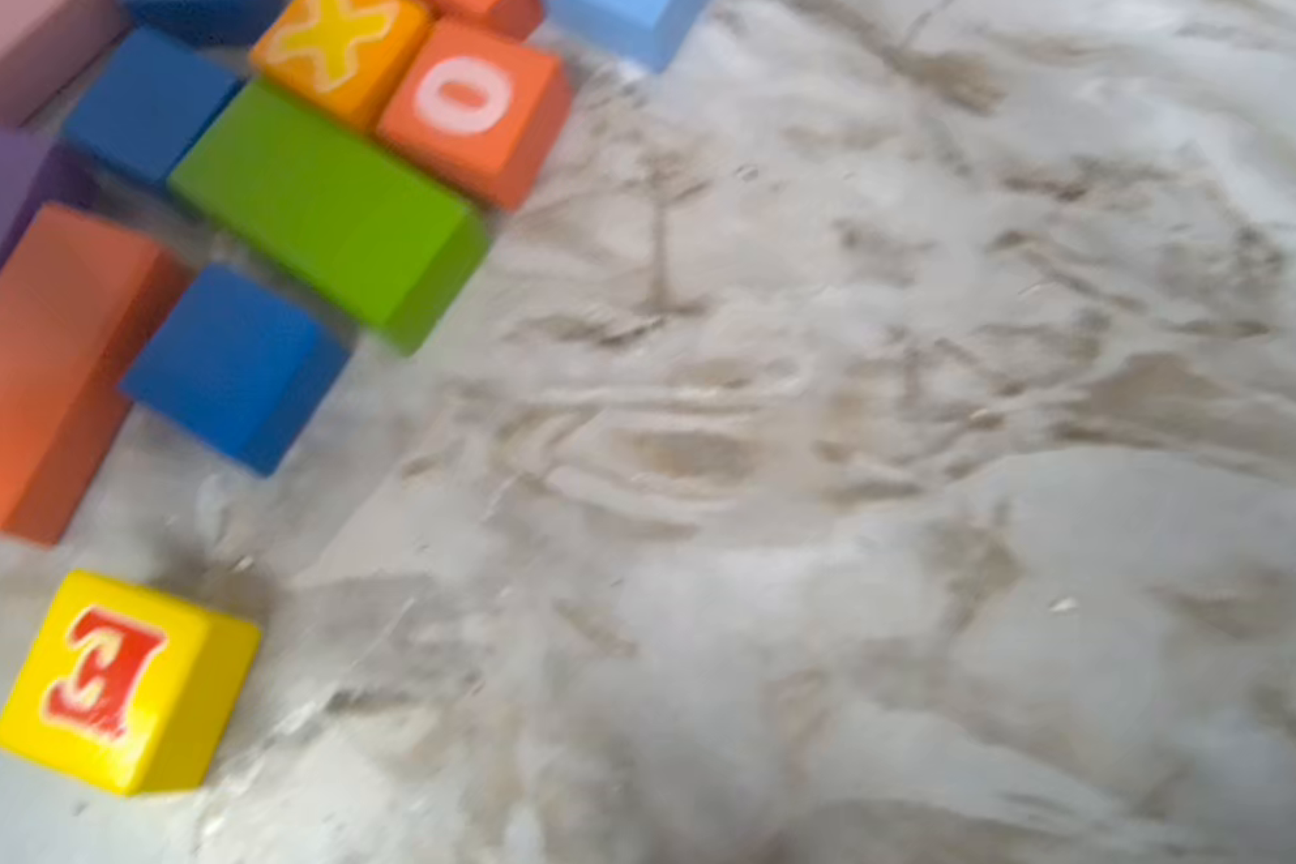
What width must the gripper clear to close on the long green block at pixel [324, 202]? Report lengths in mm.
29 mm

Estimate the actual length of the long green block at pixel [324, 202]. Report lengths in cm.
6 cm

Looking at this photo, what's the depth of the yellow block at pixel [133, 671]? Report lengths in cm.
15 cm

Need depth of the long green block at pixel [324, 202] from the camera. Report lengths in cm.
18 cm

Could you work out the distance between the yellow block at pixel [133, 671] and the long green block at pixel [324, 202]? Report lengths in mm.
88 mm

